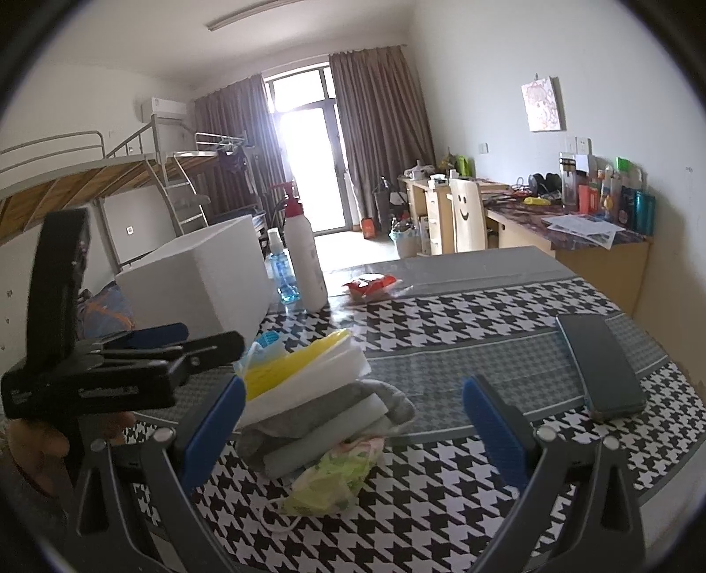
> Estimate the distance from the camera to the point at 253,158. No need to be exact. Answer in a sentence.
The estimated depth of the point at 253,158 from the camera is 3.1 m.
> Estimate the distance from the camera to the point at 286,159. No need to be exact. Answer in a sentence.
The camera's distance to the point at 286,159 comes out to 3.3 m.
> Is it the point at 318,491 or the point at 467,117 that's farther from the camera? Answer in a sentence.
When the point at 318,491 and the point at 467,117 are compared by camera distance, the farther is the point at 467,117.
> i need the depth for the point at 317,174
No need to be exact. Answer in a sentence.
The range from the camera to the point at 317,174 is 3.5 m.
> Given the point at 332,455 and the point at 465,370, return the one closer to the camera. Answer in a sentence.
Comparing how far the point at 332,455 and the point at 465,370 are from the camera, the nearer is the point at 332,455.
